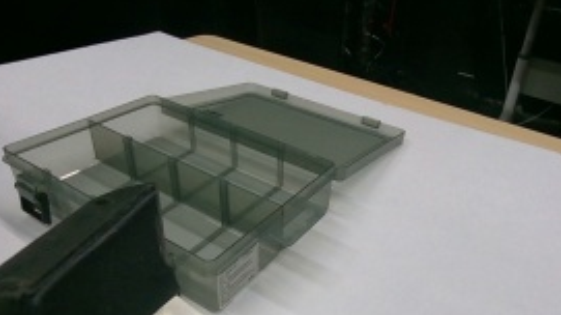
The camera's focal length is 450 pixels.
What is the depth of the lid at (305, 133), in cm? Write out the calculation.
True span ~ 20.6 cm
Opposite edges: (180, 95), (378, 156)
Span in pixels = sqrt((378 - 180)**2 + (156 - 95)**2) = 207 px
Distance = focal length * true span / span in pixels = 450 * 20.6 / 207 = 44.8 cm
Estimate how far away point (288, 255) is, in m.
0.301
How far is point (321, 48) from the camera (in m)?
1.894
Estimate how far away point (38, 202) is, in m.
0.292
